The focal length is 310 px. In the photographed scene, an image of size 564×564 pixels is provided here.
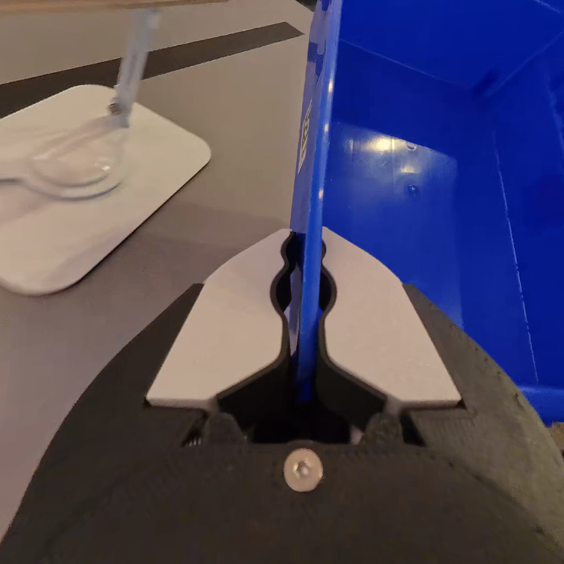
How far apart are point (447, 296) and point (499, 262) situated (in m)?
0.057

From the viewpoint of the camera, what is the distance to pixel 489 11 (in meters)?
0.211

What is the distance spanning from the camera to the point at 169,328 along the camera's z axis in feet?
0.269

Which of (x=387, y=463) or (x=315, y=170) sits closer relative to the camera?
(x=387, y=463)

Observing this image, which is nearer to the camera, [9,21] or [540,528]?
[540,528]

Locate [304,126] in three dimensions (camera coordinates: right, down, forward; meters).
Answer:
(0.012, -0.083, 0.158)

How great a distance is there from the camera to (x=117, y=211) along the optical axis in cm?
28.4

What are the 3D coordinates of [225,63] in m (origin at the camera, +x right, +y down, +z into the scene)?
(-0.083, -0.327, 0.446)

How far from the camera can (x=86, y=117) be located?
322 mm

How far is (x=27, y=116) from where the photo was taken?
30.5 centimetres

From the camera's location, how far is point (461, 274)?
213 millimetres

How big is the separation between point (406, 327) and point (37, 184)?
0.320 metres

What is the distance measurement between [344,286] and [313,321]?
0.56 inches

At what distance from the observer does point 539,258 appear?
0.683 ft

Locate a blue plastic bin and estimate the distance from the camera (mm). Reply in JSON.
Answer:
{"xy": [454, 206], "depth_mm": 227}

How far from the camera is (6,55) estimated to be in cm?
34.0

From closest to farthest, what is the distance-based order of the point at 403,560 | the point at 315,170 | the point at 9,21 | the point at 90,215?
1. the point at 403,560
2. the point at 315,170
3. the point at 90,215
4. the point at 9,21

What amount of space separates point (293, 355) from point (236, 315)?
0.099 ft
